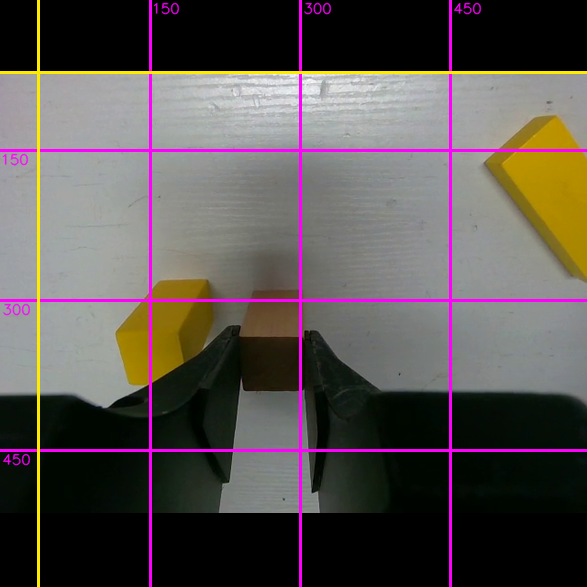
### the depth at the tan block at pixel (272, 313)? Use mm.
153 millimeters

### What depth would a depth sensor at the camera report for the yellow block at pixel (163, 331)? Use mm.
133 millimeters

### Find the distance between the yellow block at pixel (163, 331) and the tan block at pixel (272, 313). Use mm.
45 millimeters

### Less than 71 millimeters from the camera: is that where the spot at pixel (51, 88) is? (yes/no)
No

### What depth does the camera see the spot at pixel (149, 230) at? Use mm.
168 millimeters

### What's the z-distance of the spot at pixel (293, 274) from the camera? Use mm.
175 millimeters

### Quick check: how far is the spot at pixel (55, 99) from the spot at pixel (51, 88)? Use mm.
4 millimeters

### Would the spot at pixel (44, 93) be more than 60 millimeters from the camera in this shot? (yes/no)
Yes

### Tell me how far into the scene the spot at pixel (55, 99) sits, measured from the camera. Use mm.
146 millimeters

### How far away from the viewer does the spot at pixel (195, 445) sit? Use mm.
72 millimeters

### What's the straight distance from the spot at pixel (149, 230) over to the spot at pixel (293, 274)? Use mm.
70 millimeters

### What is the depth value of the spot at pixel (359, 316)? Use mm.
184 millimeters

